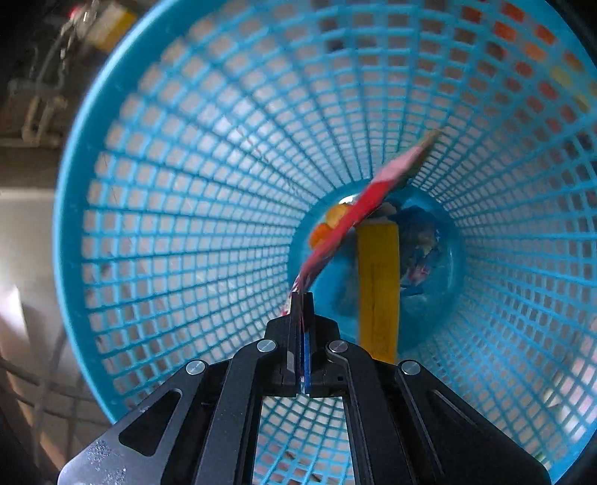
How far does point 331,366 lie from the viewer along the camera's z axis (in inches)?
2.82

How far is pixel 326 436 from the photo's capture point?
4.35 inches

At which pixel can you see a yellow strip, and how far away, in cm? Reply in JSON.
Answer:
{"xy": [379, 284], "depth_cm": 13.8}

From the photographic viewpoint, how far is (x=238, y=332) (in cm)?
14.5

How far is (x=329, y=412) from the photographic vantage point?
126 millimetres

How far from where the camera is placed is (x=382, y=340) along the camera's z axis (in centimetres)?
14.0

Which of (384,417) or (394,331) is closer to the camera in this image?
(384,417)

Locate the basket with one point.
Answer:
(179, 179)

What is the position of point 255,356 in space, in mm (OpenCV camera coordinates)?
(-16, 37, 68)

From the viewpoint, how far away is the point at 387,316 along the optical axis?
0.139 meters

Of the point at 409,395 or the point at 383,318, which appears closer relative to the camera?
the point at 409,395

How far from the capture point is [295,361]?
73 millimetres

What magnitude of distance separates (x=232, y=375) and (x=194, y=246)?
0.276 feet

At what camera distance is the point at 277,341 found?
8.3 cm

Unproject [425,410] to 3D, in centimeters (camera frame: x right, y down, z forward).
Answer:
(3.5, 4.7, 4.5)

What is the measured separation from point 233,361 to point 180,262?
73 millimetres

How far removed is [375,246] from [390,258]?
13mm

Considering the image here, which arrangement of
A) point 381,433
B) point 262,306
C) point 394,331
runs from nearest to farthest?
point 381,433, point 394,331, point 262,306

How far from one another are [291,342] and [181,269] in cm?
7.6
